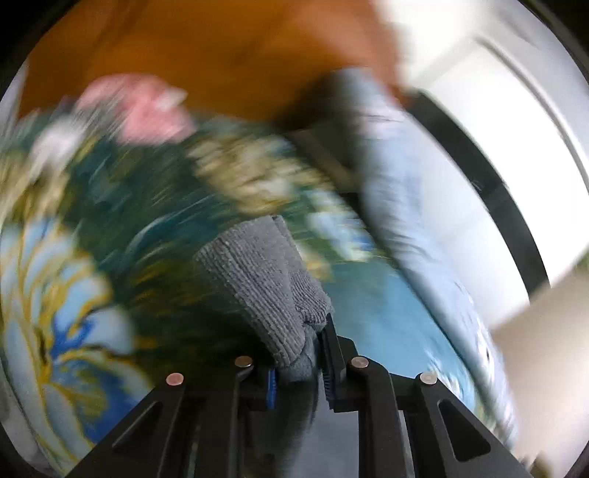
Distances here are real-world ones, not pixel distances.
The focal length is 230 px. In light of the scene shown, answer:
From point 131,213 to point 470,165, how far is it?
6.118ft

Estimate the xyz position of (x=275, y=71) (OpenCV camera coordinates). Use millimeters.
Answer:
(-51, -451, 416)

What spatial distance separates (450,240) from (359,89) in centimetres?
145.4

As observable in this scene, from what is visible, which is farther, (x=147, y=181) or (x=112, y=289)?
(x=147, y=181)

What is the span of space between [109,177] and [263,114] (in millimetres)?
475

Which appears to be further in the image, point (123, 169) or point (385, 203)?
point (385, 203)

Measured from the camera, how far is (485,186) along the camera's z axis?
119.4 cm

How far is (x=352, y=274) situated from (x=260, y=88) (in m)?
0.487

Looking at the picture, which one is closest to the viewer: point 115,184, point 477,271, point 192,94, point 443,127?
point 115,184

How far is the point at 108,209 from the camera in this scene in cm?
15.6

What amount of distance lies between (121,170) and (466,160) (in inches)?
73.25

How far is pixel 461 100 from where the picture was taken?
1.030m

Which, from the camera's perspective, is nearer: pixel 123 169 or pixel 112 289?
pixel 112 289

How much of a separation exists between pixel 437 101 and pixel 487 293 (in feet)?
5.141

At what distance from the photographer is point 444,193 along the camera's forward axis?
135.6cm

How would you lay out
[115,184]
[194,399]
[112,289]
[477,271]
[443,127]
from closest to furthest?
[194,399] → [112,289] → [115,184] → [443,127] → [477,271]

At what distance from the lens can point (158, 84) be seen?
0.266 metres

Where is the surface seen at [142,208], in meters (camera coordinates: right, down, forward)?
(-0.156, -0.049, 0.188)

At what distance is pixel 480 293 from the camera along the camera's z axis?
1413mm

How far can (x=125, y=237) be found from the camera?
0.161 meters

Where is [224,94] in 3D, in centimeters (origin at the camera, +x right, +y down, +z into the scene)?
(-16.5, -37.2, 40.2)

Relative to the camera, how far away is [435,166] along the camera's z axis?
132.5 cm

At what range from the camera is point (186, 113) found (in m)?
0.356
